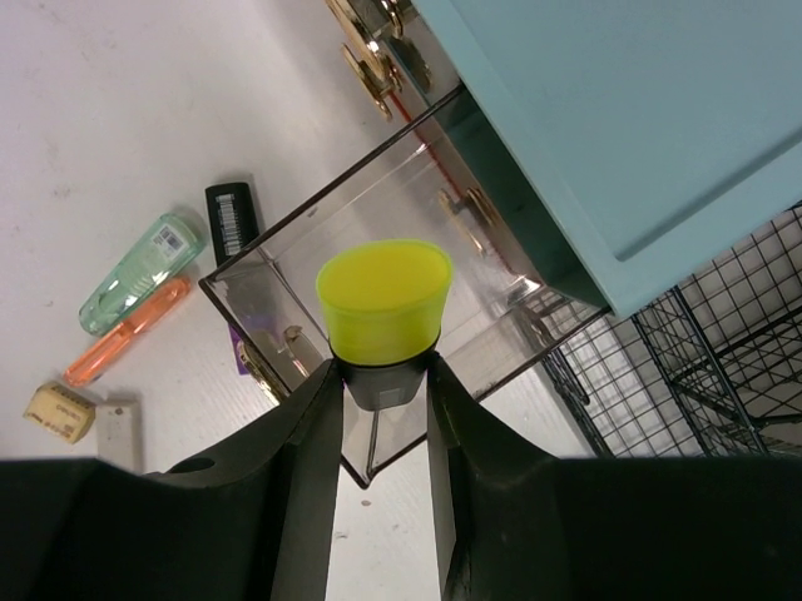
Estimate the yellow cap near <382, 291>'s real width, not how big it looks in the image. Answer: 3.2 cm
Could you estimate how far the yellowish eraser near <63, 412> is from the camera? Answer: 27.9 cm
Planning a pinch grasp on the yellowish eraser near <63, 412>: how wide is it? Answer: 2.4 cm
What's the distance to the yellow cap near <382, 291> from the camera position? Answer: 12.1 cm
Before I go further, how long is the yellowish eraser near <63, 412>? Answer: 3.4 cm
